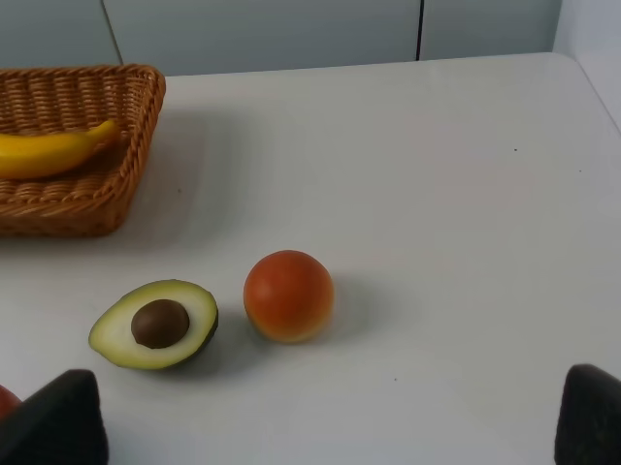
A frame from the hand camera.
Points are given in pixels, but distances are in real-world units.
the spot at pixel column 136, row 391 distance from the spot at pixel column 506, row 174	36.2 cm
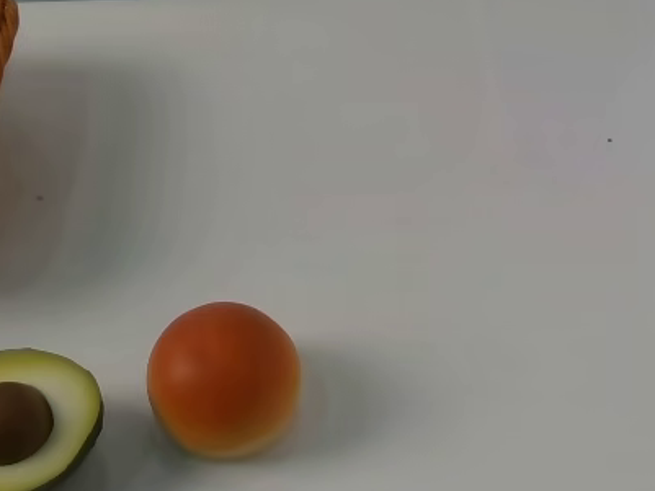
the spot at pixel column 469, row 354 distance from the spot at pixel column 378, row 433	6.2 cm
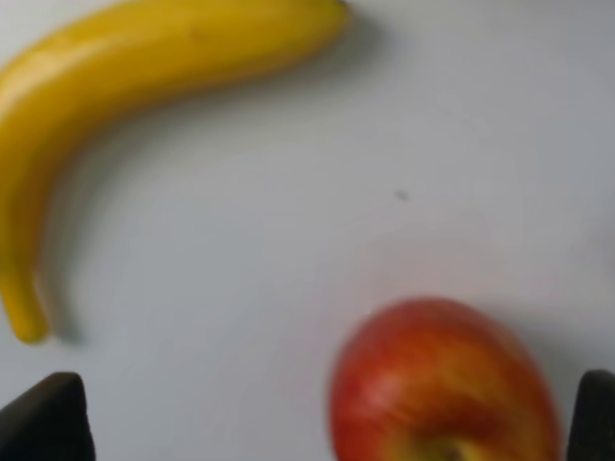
the spot at pixel column 308, row 278 distance from the spot at pixel column 239, row 438	7.9 cm
